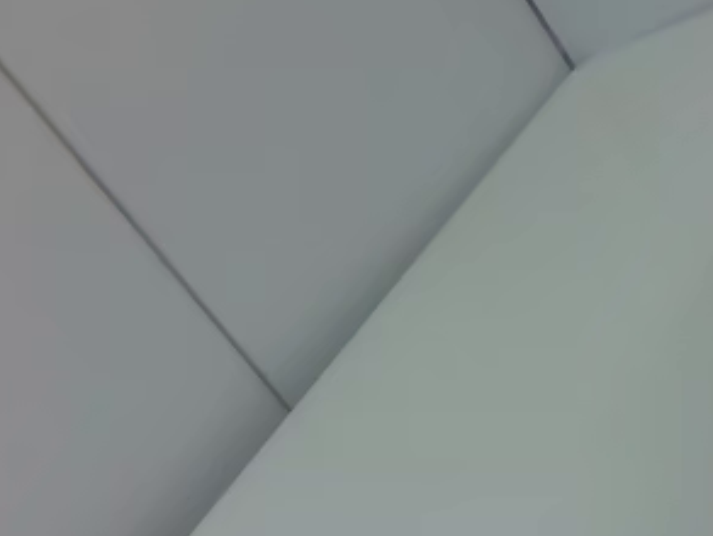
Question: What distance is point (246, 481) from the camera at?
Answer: Roughly 932 mm from the viewpoint.

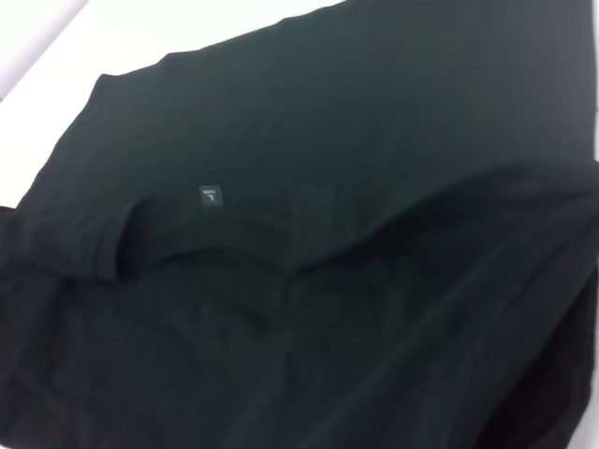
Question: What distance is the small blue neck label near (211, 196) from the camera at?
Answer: Roughly 427 mm from the viewpoint.

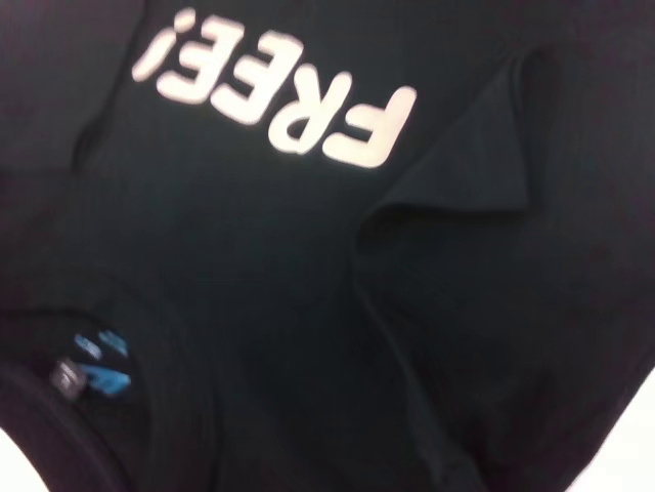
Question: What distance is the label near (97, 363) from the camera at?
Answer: Roughly 299 mm from the viewpoint.

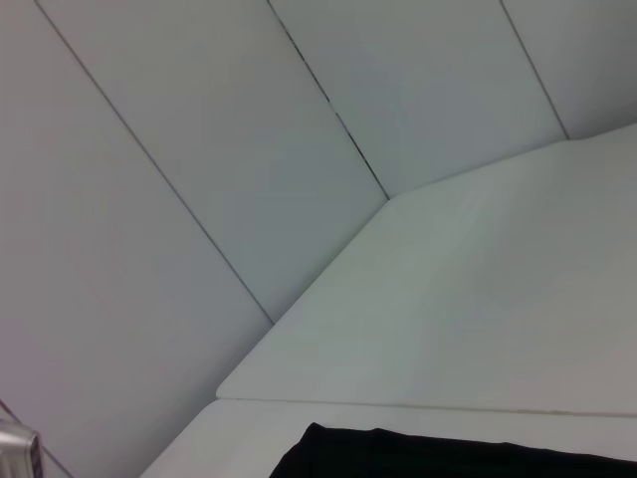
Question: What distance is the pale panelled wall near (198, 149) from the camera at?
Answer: Roughly 1004 mm from the viewpoint.

